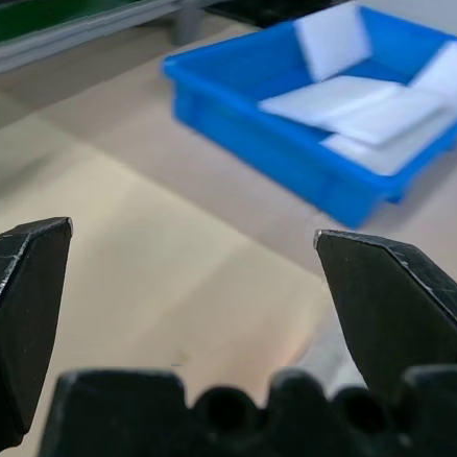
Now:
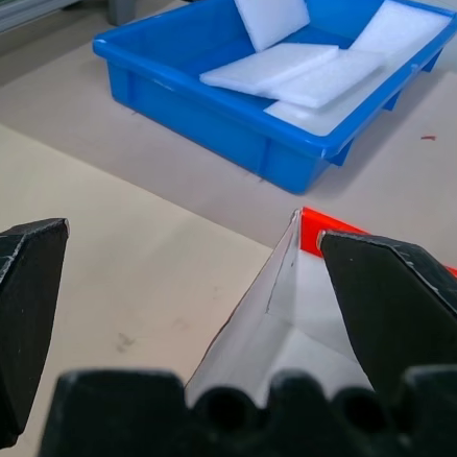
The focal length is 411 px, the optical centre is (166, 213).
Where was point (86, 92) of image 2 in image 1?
[147, 109]
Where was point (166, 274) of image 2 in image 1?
[220, 296]
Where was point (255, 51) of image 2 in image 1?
[314, 82]
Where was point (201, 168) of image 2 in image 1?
[257, 194]
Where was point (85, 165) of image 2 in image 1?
[145, 181]
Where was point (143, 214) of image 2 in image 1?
[199, 234]
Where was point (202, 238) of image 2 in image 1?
[256, 263]
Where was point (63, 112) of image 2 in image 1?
[125, 127]
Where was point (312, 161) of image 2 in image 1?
[371, 198]
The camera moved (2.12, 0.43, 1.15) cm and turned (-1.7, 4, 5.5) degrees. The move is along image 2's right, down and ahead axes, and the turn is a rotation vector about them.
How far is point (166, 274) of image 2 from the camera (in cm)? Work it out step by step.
Same point in image 1: (220, 296)
Lens distortion: small
Corrected for the turn = (220, 296) rotated by (1.7, -4, -5.5) degrees = (198, 279)
Disparity in x = 198 - 166 = 32 px
Pixels from centre = 198 - 166 = 32 px
Depth = (focal length × move right - pixels from centre × move ahead) / disparity = (411 × 2.12 - 32 × 1.15) / 32 = (871.32 - 36.8) / 32 = 834.52 / 32 = 26.1 cm
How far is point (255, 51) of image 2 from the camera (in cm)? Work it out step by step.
Same point in image 1: (314, 82)
Lens distortion: small
Corrected for the turn = (314, 82) rotated by (1.7, -4, -5.5) degrees = (270, 59)
Disparity in x = 270 - 255 = 15 px
Pixels from centre = 270 - 166 = 104 px
Depth = (focal length × move right - pixels from centre × move ahead) / disparity = (411 × 2.12 - 104 × 1.15) / 15 = (871.32 - 119.6) / 15 = 751.72 / 15 = 50.1 cm
